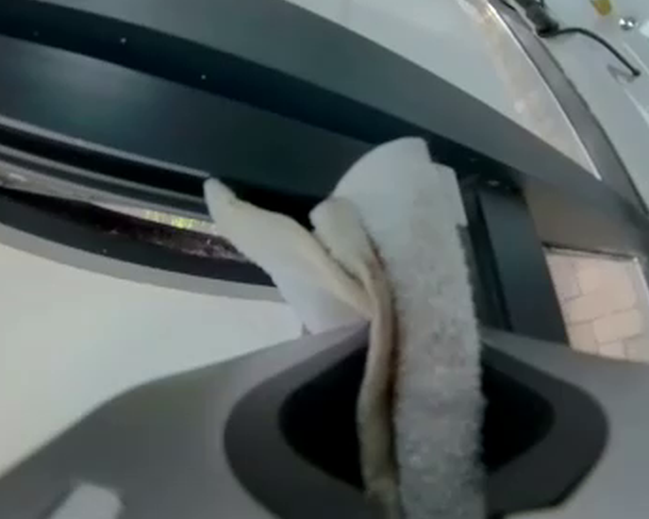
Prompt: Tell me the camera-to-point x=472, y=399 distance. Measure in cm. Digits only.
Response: 7.8

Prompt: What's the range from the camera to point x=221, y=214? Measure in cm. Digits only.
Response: 11.8

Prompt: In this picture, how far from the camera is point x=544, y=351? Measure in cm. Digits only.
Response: 6.7

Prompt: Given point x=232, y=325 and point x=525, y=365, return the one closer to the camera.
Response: point x=525, y=365

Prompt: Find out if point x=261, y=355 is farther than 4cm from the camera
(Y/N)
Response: Y.

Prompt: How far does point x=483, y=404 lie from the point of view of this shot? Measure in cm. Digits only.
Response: 7.8

